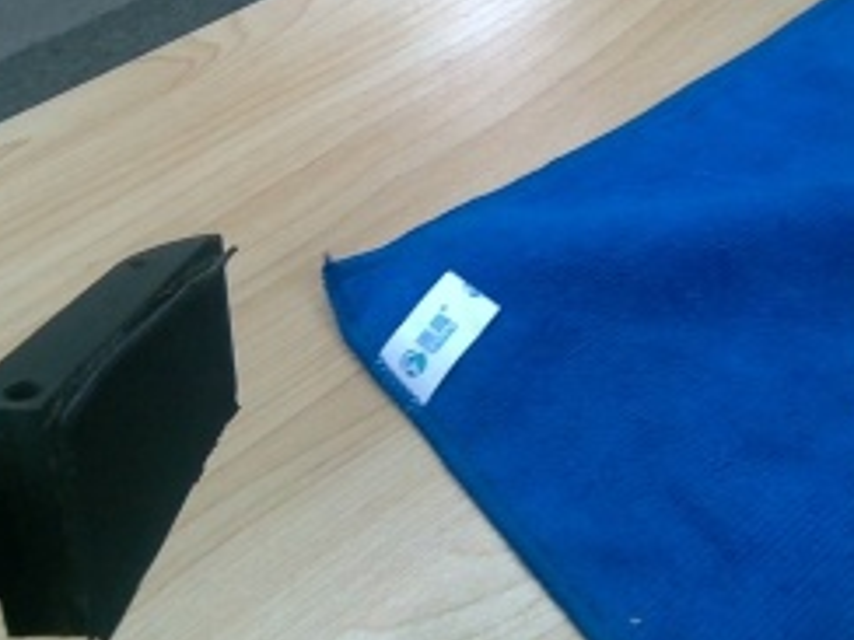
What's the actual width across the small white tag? 20 mm
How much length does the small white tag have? 33 mm
